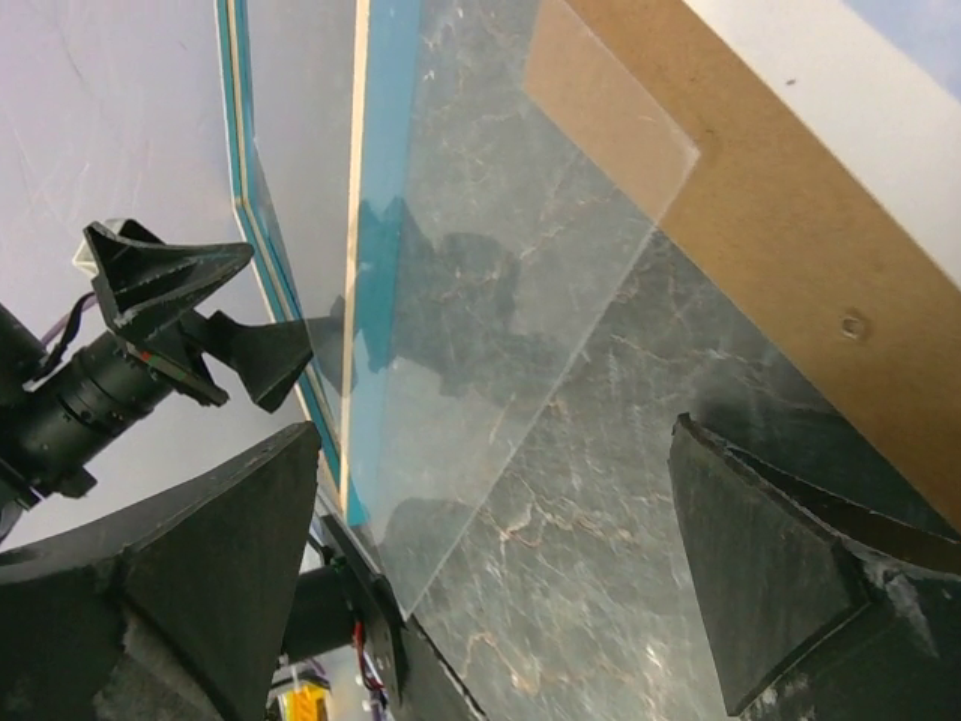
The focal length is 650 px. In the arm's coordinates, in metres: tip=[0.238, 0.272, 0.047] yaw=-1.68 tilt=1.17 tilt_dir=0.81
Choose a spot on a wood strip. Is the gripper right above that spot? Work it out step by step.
Wood strip: at (775, 221)
Going straight down, the gripper lands at: (632, 406)
Offset right in the picture ≈ 0.043 m
Offset up in the picture ≈ 0.050 m
Picture right, in the arm's axes = (cos(yaw), sin(yaw)) = (cos(-1.68), sin(-1.68)) = (-0.109, -0.994)
Picture up, in the arm's axes = (-sin(yaw), cos(yaw)) = (0.994, -0.109)
Move = offset right × picture right + offset up × picture up = 0.043 × (-0.109, -0.994) + 0.050 × (0.994, -0.109) = (0.045, -0.048) m
New position = tip + move = (0.238, 0.272) + (0.045, -0.048) = (0.283, 0.224) m
Distance to move = √(0.045² + (-0.048)²) = 0.066 m
Lined up (within 0.02 m)? 0.066 ≥ 0.02, so no
